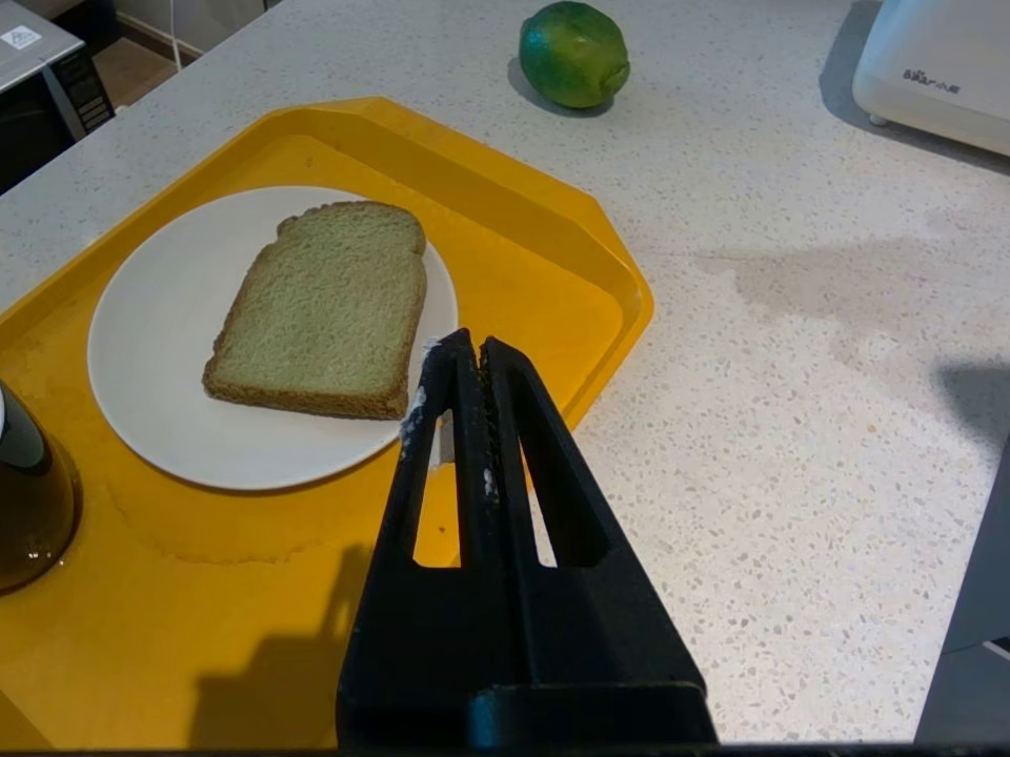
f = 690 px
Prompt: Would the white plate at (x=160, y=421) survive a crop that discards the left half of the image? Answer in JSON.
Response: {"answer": "no"}

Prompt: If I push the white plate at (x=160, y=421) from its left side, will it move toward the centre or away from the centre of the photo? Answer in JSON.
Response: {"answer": "toward the centre"}

